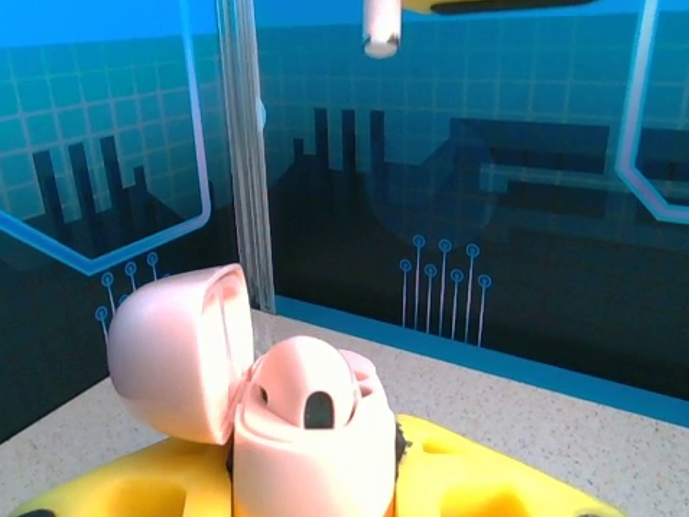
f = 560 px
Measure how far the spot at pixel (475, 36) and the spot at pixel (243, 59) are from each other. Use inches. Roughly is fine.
About 13 in
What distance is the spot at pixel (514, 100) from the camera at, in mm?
About 640 mm
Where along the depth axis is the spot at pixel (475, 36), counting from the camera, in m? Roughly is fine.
About 0.63 m
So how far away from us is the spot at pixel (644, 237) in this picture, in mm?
About 623 mm
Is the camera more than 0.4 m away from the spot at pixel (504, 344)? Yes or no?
Yes
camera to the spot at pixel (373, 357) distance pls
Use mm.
About 737 mm
